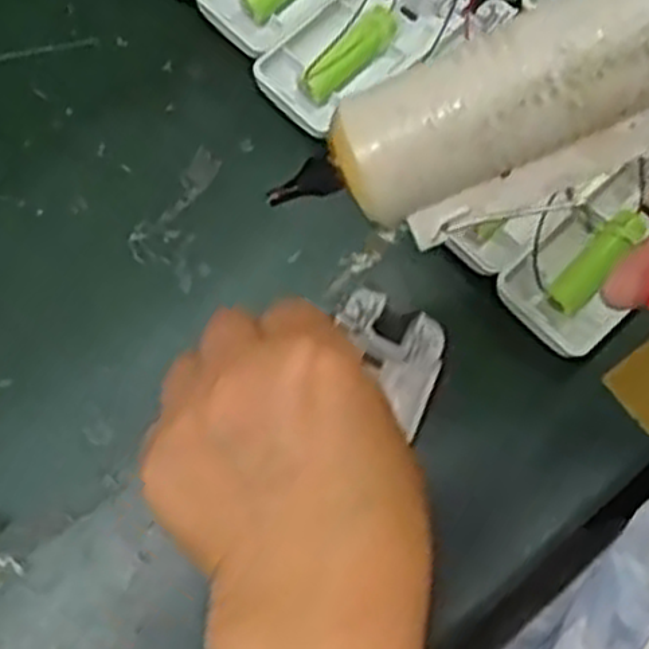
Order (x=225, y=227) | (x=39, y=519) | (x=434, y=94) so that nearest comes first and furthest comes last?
(x=434, y=94), (x=39, y=519), (x=225, y=227)

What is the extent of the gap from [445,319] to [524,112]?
142 mm

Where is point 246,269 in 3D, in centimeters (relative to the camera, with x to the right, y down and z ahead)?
(-3.2, -2.2, 40.3)

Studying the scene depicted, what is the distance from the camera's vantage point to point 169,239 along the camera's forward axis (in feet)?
1.327

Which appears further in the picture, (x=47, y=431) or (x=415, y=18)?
(x=415, y=18)

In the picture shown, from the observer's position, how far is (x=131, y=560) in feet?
1.194

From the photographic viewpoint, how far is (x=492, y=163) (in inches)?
10.81

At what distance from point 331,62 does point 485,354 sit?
0.444 feet

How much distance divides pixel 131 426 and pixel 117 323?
43 millimetres

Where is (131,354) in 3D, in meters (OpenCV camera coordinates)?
(-0.077, 0.012, 0.389)

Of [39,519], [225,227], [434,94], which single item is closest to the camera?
[434,94]

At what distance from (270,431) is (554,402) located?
0.490ft

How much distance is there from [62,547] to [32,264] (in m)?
0.116

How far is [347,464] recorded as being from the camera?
28.0 centimetres

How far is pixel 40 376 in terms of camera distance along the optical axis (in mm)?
386

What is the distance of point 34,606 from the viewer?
0.359 metres

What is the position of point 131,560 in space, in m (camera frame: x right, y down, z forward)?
(-0.073, 0.089, 0.364)

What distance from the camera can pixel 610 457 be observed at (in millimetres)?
384

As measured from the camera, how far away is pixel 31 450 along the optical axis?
1.238 ft

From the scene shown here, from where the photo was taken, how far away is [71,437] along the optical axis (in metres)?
0.379

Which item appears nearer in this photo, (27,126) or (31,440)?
(31,440)

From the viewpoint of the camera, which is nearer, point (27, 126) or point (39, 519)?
point (39, 519)

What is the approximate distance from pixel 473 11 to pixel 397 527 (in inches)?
9.54
